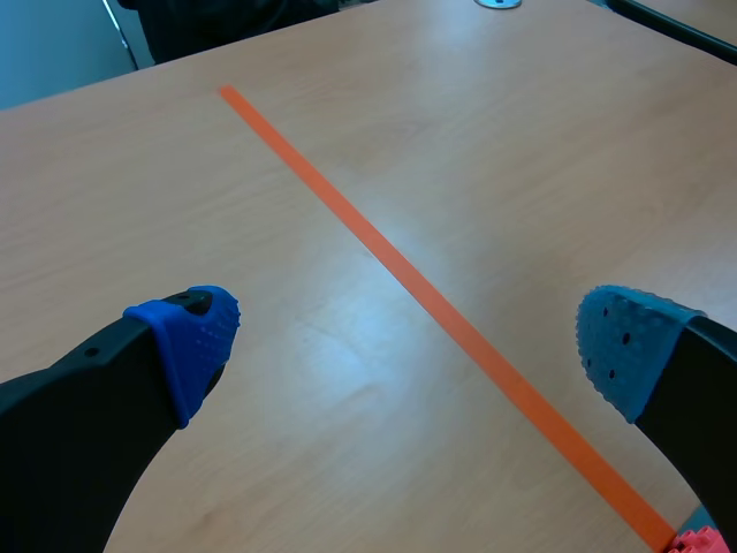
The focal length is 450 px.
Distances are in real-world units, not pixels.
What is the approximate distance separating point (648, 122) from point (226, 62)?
1.628 feet

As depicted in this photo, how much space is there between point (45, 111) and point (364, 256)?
1.328ft

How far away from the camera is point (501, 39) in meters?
0.588

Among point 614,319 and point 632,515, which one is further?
point 632,515

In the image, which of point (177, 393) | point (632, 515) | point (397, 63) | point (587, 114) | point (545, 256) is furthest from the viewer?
point (397, 63)

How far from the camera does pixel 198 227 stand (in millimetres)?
399

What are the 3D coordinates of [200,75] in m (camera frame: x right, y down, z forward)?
(-0.204, -0.249, 0.533)

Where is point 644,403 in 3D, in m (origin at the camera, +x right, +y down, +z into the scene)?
(0.055, 0.024, 0.091)

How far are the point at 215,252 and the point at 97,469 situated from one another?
0.330 metres

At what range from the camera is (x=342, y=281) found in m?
0.368

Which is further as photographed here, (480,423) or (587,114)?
(587,114)

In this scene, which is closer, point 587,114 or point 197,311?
point 197,311

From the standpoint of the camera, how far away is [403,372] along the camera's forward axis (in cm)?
32.4

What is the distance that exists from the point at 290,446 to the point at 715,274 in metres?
0.372

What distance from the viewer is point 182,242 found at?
0.390 m

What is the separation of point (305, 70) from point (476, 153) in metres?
0.237

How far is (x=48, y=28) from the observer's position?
0.886m

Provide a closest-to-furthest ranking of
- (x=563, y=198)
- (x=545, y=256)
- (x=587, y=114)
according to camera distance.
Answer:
(x=545, y=256)
(x=563, y=198)
(x=587, y=114)

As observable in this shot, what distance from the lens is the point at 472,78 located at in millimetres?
536

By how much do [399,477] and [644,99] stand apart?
50.7 centimetres

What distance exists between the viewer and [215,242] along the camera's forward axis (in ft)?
1.277

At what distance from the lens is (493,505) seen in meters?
0.275

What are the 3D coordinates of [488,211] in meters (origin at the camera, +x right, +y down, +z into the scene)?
(0.107, -0.068, 0.416)
